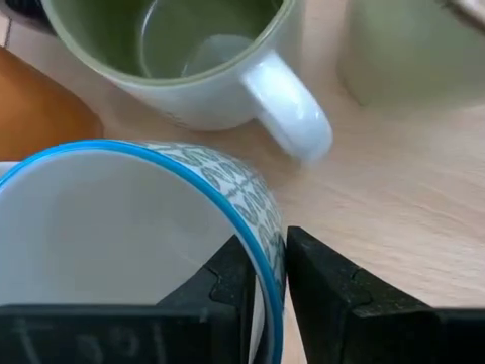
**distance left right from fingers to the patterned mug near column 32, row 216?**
left: 7.4 cm

